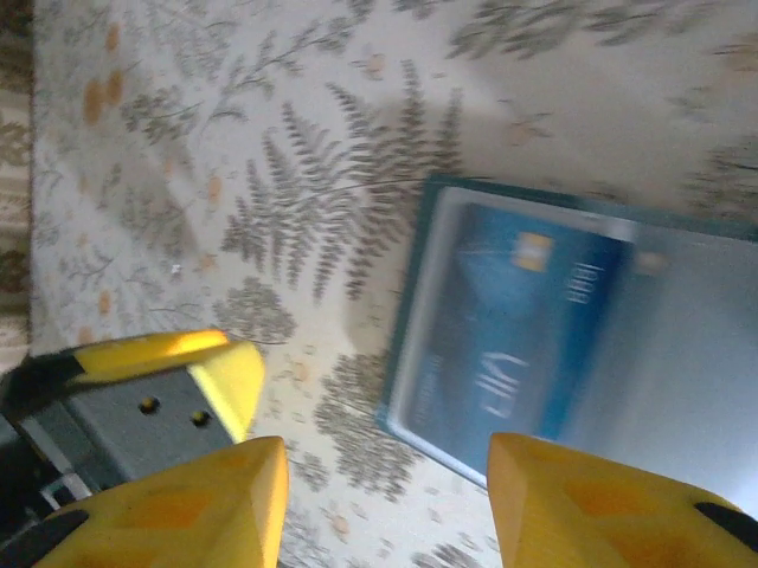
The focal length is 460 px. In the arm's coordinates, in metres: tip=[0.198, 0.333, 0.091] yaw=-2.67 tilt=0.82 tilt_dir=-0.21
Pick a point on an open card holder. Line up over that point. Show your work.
Open card holder: pixel (675, 343)
Spot straight below the gripper: (523, 401)
Gap right in the picture ≈ 0.042 m
Gap up in the picture ≈ 0.020 m
Picture right, in the arm's axes = (cos(yaw), sin(yaw)) = (cos(-2.67), sin(-2.67)) = (-0.891, -0.454)
Picture up, in the arm's axes = (-sin(yaw), cos(yaw)) = (0.454, -0.891)
Move = gap right * picture right + gap up * picture up = 0.042 * (-0.891, -0.454) + 0.020 * (0.454, -0.891) = (-0.028, -0.037) m
Target = tip + move = (0.198, 0.333) + (-0.028, -0.037) = (0.170, 0.296) m
Distance to move = sqrt((-0.028)^2 + (-0.037)^2) = 0.046 m
Already lined up (within 0.02 m)? 0.046 >= 0.02, so no
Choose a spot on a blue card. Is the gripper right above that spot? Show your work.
Blue card: pixel (520, 320)
Spot straight below the gripper: (523, 401)
Gap right in the picture ≈ 0.000 m
Gap up in the picture ≈ 0.026 m
Picture right, in the arm's axes = (cos(yaw), sin(yaw)) = (cos(-2.67), sin(-2.67)) = (-0.891, -0.454)
Picture up, in the arm's axes = (-sin(yaw), cos(yaw)) = (0.454, -0.891)
Move = gap right * picture right + gap up * picture up = 0.000 * (-0.891, -0.454) + 0.026 * (0.454, -0.891) = (0.012, -0.023) m
Target = tip + move = (0.198, 0.333) + (0.012, -0.023) = (0.210, 0.310) m
Distance to move = sqrt(0.012^2 + (-0.023)^2) = 0.026 m
Lined up (within 0.02 m)? 0.026 >= 0.02, so no
